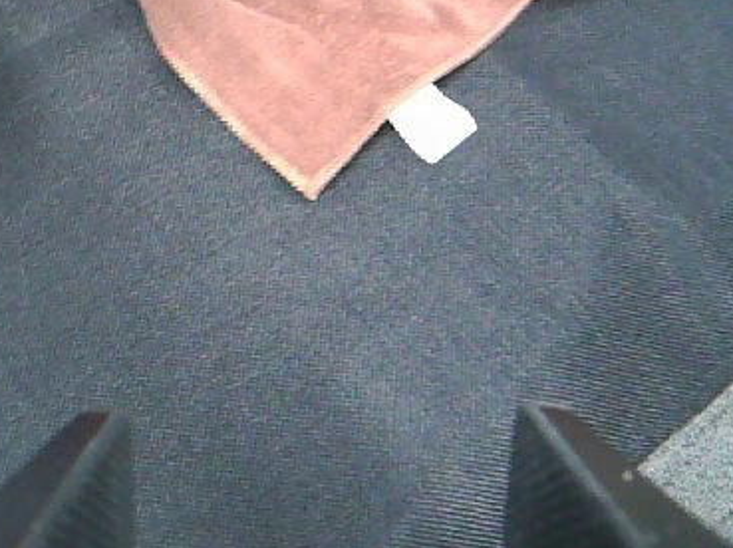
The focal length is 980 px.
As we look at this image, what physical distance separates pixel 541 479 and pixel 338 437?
0.254 metres

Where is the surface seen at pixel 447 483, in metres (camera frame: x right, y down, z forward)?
(0.028, 0.074, 0.352)

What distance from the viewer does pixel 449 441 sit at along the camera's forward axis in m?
0.359

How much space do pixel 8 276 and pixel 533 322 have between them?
0.205 meters

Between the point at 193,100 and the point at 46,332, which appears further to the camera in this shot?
the point at 193,100

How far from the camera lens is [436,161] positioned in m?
0.410

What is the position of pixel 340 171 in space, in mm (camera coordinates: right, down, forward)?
(-11, -43, 406)

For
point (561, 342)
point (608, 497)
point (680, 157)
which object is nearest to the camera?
point (608, 497)

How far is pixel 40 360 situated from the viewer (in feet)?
1.199

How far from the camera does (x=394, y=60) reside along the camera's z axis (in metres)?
0.427

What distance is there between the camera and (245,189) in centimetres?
40.1

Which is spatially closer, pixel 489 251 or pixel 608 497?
pixel 608 497

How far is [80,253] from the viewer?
386 millimetres

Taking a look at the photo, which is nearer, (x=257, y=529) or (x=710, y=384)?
(x=257, y=529)

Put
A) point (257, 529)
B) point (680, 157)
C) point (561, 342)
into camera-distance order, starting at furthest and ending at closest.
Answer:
point (680, 157), point (561, 342), point (257, 529)

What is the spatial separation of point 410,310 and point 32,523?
0.296m

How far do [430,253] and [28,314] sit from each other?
6.22 inches

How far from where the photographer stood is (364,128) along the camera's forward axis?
40.7cm

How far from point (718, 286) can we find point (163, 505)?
0.226 m

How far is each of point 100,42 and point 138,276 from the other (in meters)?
0.120

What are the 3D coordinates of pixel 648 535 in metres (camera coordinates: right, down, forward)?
(0.025, 0.023, 0.089)

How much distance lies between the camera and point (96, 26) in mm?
436

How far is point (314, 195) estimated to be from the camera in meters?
0.397
